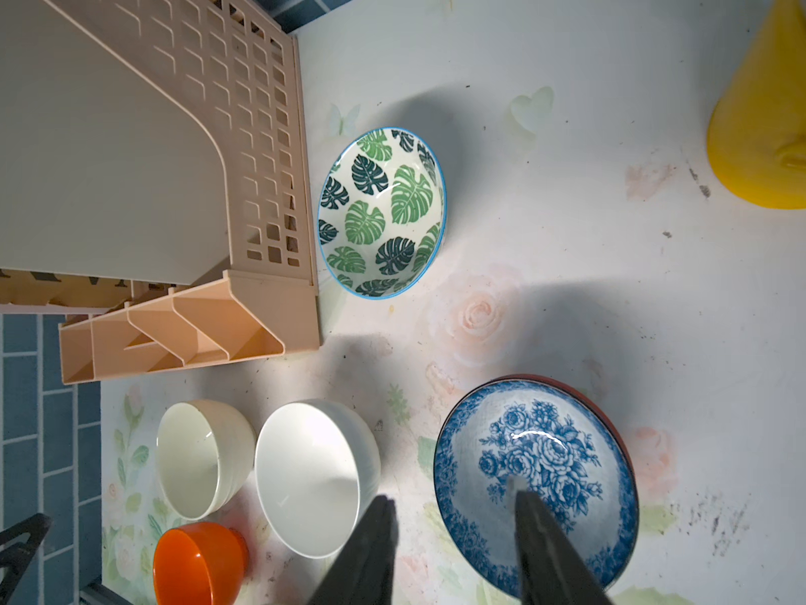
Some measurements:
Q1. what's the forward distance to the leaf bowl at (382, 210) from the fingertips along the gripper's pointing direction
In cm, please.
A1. ~26.3 cm.

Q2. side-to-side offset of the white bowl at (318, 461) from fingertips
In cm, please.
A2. 12.7 cm to the left.

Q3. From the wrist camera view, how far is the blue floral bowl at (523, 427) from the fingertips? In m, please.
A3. ~0.160 m.

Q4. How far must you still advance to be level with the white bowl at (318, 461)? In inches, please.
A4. ~6.8 in.

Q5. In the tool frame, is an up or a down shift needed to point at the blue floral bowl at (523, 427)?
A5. Down.

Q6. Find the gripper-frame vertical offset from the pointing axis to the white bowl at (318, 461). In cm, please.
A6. 18.2 cm down.

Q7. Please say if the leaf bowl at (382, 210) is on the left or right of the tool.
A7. Left.

